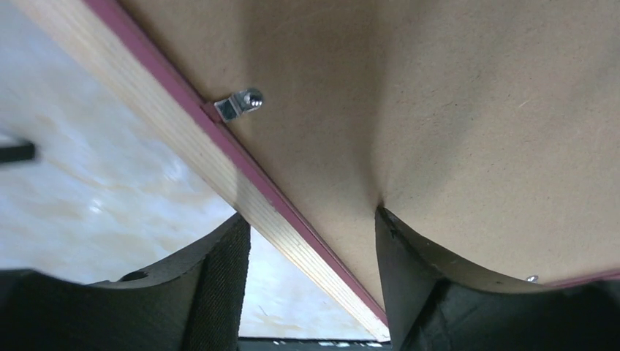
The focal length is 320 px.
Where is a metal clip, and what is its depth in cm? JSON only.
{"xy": [244, 102], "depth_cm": 11.1}
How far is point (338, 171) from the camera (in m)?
0.13
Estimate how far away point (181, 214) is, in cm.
16.1
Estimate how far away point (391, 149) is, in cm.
12.7
